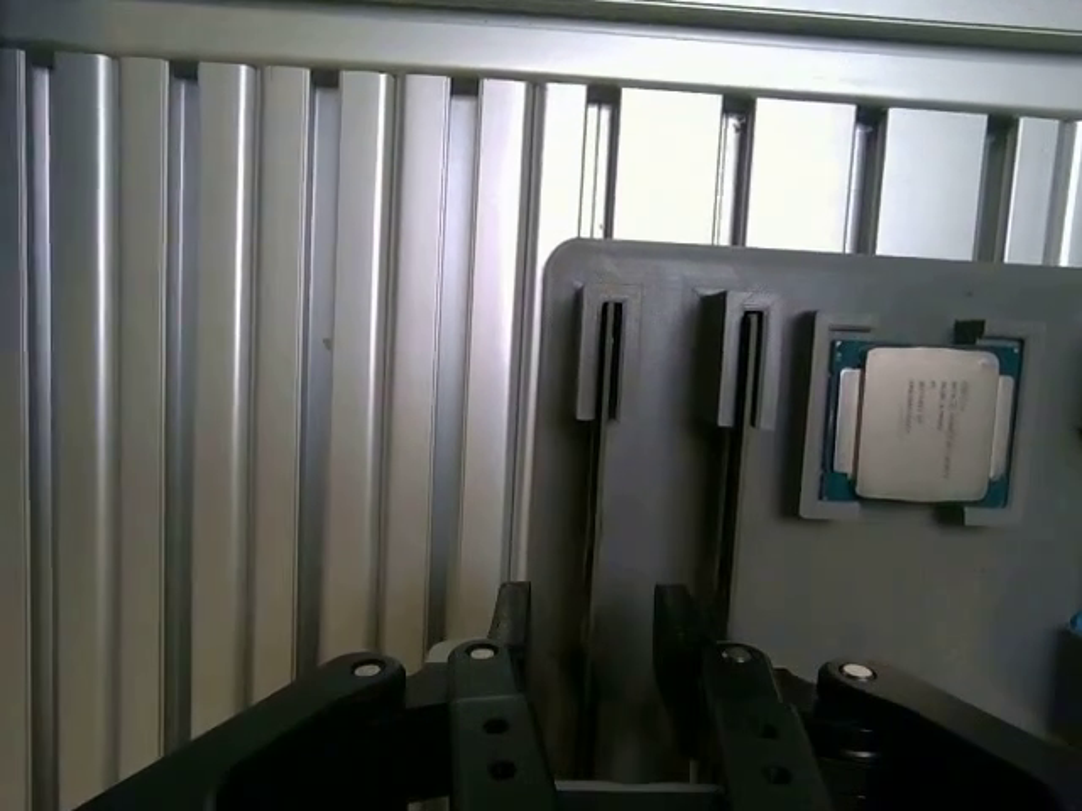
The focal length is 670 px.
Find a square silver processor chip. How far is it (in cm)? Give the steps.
Position in the image: (925, 397)
Edge pixels: (921, 500), (933, 348)
Size in pixels = sqrt((933 - 921)^2 + (500 - 348)^2) = 152 px
Physical size: about 4.2 cm
Distance from the camera = focal length * physical size / size in pixels = 670 * 4.2 / 152 = 18.5 cm
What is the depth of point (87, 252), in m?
0.192
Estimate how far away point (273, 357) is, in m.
0.195
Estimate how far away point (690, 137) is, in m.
0.193
